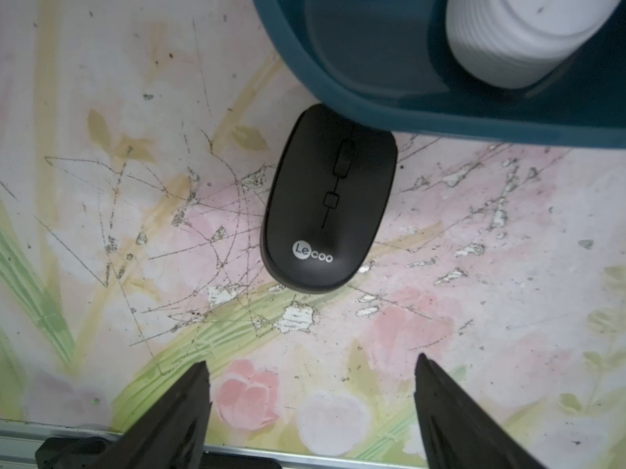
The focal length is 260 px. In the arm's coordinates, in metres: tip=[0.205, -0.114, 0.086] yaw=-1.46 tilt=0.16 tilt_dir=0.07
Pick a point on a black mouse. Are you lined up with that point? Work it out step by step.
Black mouse: at (329, 198)
Going straight down, the gripper lands at: (313, 298)
Error right in the picture ≈ 0.008 m
Error up in the picture ≈ 0.052 m
Picture right, in the arm's axes = (cos(yaw), sin(yaw)) = (cos(-1.46), sin(-1.46)) = (0.111, -0.994)
Picture up, in the arm's axes = (-sin(yaw), cos(yaw)) = (0.994, 0.111)
Move = error right * picture right + error up * picture up = 0.008 * (0.111, -0.994) + 0.052 * (0.994, 0.111) = (0.053, -0.002) m
Target = tip + move = (0.205, -0.114) + (0.053, -0.002) = (0.258, -0.116) m
Length of the move = sqrt(0.053^2 + (-0.002)^2) = 0.053 m
Lined up (within 0.02 m)? 0.053 >= 0.02, so no
